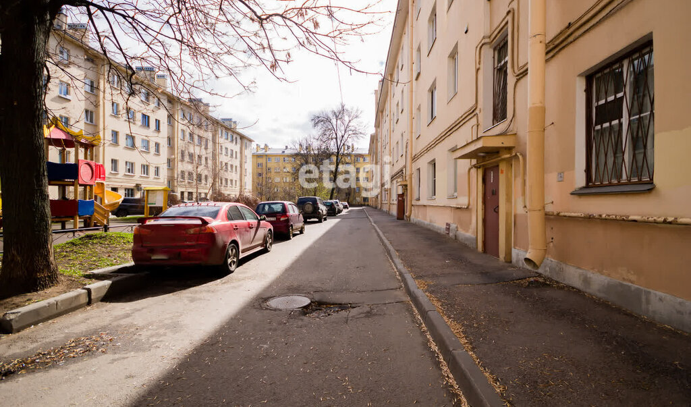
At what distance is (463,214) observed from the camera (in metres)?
10.1

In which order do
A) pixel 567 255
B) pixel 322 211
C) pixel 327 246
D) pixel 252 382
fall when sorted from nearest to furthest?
pixel 252 382 < pixel 567 255 < pixel 327 246 < pixel 322 211

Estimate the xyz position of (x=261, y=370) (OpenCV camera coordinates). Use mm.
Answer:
(-758, 1510, 3029)

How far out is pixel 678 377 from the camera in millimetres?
2580

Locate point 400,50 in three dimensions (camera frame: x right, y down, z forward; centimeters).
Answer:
(400, -1108, 2441)

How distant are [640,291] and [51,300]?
7.16 m

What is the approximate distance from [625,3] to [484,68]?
439cm

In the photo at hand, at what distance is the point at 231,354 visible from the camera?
132 inches

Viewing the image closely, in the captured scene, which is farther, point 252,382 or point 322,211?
point 322,211

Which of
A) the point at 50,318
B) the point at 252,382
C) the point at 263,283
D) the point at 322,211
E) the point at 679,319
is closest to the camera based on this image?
the point at 252,382

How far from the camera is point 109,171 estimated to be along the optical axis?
1163 inches

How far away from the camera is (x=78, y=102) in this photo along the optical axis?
26.0m

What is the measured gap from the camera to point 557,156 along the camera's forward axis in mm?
5391

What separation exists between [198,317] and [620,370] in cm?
450

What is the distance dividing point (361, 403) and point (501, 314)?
2.35 metres

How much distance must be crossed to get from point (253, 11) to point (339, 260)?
5.97 metres

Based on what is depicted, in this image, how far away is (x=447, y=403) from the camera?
255 centimetres

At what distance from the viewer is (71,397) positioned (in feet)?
8.55

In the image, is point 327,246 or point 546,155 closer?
point 546,155

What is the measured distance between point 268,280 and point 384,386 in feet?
13.6

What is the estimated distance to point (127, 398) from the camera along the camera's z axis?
8.53 ft

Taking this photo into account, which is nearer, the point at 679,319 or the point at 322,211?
the point at 679,319

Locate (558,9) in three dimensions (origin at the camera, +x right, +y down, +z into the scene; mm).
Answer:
(3418, -3120, 5391)
